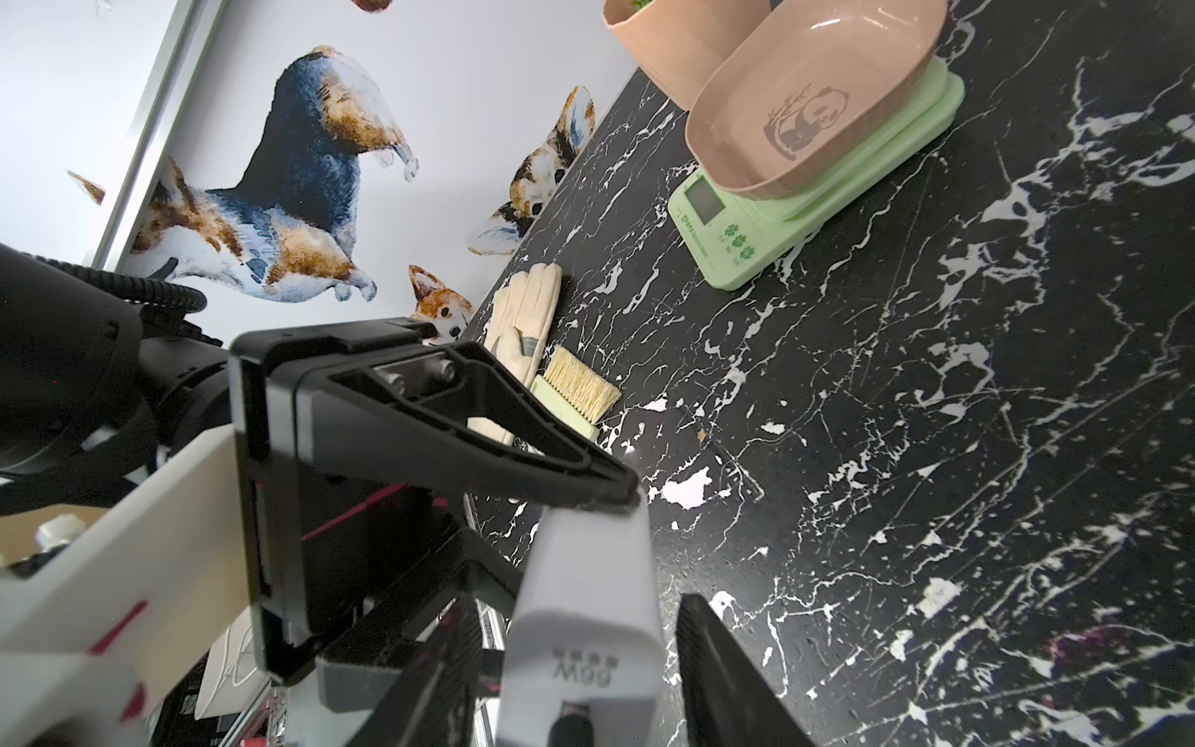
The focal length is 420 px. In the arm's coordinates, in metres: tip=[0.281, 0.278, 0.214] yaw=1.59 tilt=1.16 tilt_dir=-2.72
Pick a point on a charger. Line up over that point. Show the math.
Charger: pixel (582, 582)
Spot straight below the gripper: (836, 638)
Offset right in the image ~ 0.014 m, after correcting for the viewing angle (in raw pixels, the point is left of the landing spot)
Offset up in the image ~ 0.005 m
Image right, in the arm's axes = (cos(yaw), sin(yaw)) = (cos(1.59), sin(1.59)) = (-0.019, 1.000)
Image up, in the arm's axes = (-sin(yaw), cos(yaw)) = (-1.000, -0.019)
Move = offset right * image right + offset up * image up = 0.014 * (-0.019, 1.000) + 0.005 * (-1.000, -0.019) = (-0.005, 0.014) m
Target = tip + move = (0.281, 0.278) + (-0.005, 0.014) = (0.276, 0.292) m
Distance to move = sqrt((-0.005)**2 + 0.014**2) = 0.015 m
Already lined up (within 0.02 m)? 0.015 < 0.02, so yes
